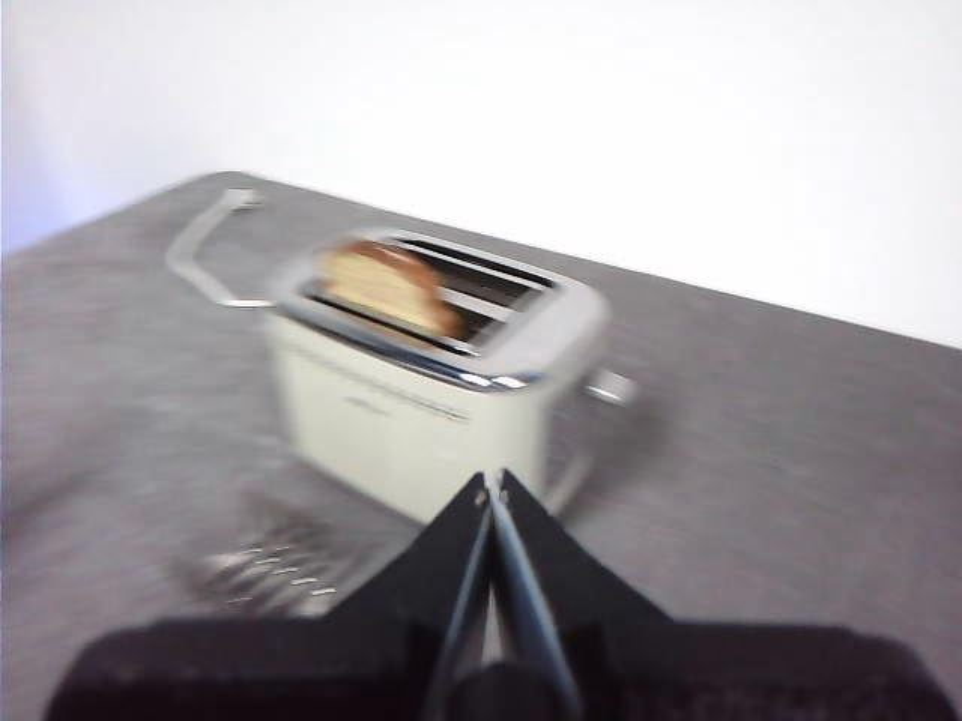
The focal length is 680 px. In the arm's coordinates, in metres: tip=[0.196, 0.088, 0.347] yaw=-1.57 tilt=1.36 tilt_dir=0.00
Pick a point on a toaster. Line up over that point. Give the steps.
Toaster: at (402, 412)
Where the gripper would land: below the picture
Offset right in the picture ≈ -0.054 m
Offset up in the picture ≈ 0.281 m
Picture right, in the arm's axes = (cos(yaw), sin(yaw)) = (cos(-1.57), sin(-1.57)) = (0.001, -1.000)
Picture up, in the arm's axes = (-sin(yaw), cos(yaw)) = (1.000, 0.001)
Move = offset right × picture right + offset up × picture up = -0.054 × (0.001, -1.000) + 0.281 × (1.000, 0.001) = (0.281, 0.054) m
New position = tip + move = (0.196, 0.088) + (0.281, 0.054) = (0.477, 0.142) m
Length of the move = √(0.281² + 0.054²) = 0.286 m
Lined up already (within 0.02 m)? 0.286 ≥ 0.02, so no
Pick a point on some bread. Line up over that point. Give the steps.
Bread: at (382, 278)
Where the gripper would land: below the picture
Offset right in the picture ≈ -0.072 m
Offset up in the picture ≈ 0.329 m
Picture right, in the arm's axes = (cos(yaw), sin(yaw)) = (cos(-1.57), sin(-1.57)) = (0.001, -1.000)
Picture up, in the arm's axes = (-sin(yaw), cos(yaw)) = (1.000, 0.001)
Move = offset right × picture right + offset up × picture up = -0.072 × (0.001, -1.000) + 0.329 × (1.000, 0.001) = (0.329, 0.072) m
New position = tip + move = (0.196, 0.088) + (0.329, 0.072) = (0.525, 0.160) m
Length of the move = √(0.329² + 0.072²) = 0.337 m
Lined up already (within 0.02 m)? 0.337 ≥ 0.02, so no
